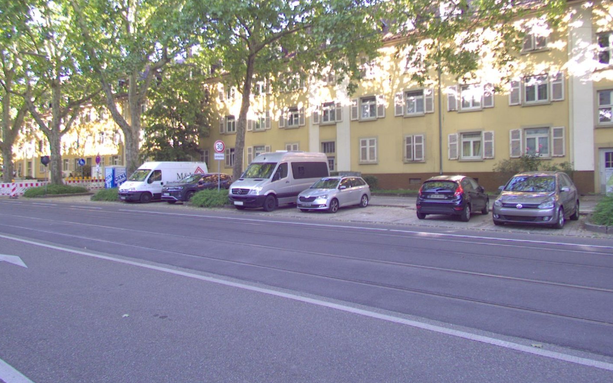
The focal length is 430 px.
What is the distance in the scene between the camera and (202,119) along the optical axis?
36.6m

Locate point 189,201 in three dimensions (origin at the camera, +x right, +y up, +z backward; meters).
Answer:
(-5.97, -0.48, -21.61)

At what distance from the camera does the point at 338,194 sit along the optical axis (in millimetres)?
17952

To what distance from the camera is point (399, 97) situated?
2886 cm

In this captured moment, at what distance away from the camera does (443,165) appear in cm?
2743

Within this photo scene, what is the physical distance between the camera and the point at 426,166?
28.1 metres

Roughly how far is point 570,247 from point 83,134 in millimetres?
55739

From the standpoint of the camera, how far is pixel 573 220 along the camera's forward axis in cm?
1448

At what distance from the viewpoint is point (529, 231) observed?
40.5ft

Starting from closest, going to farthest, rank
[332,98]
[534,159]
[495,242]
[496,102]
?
[495,242]
[534,159]
[496,102]
[332,98]

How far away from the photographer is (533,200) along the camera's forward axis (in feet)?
40.6

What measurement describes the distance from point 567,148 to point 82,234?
23.7 metres

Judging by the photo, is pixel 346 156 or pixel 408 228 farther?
pixel 346 156

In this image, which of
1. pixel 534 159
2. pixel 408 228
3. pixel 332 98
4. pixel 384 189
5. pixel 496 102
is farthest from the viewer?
pixel 332 98

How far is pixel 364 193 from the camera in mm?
19529

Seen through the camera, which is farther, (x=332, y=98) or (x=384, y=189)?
(x=332, y=98)

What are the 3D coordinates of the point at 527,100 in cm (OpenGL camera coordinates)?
(1245, 500, -2489)

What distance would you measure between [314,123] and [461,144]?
35.6 feet

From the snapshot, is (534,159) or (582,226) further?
(534,159)

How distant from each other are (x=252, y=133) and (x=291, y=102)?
15.4 ft

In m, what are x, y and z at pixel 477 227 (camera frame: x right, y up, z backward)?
(5.06, -1.01, -13.22)

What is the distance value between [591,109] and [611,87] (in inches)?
51.8

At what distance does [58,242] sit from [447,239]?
859cm
